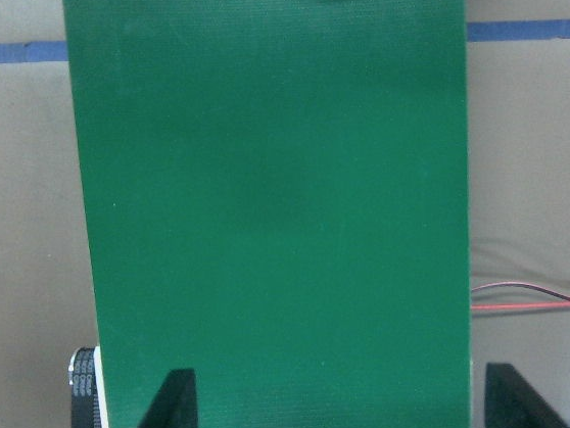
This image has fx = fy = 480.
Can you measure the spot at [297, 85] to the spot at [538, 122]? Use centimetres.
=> 15.1cm.
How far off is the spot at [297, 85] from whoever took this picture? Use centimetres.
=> 17.8cm.
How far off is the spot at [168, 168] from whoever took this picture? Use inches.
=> 7.2in.
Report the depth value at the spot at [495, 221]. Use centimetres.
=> 25.8cm.
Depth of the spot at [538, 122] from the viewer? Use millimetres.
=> 250mm.
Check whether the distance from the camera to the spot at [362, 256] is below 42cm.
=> Yep.
